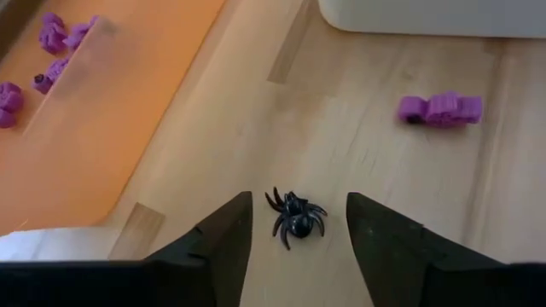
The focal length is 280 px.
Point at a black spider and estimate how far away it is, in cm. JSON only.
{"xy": [299, 217], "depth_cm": 13.4}
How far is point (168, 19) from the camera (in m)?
0.157
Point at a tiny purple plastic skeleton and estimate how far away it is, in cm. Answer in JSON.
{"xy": [450, 110], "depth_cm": 12.4}
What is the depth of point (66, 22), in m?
0.224
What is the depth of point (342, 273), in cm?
12.5
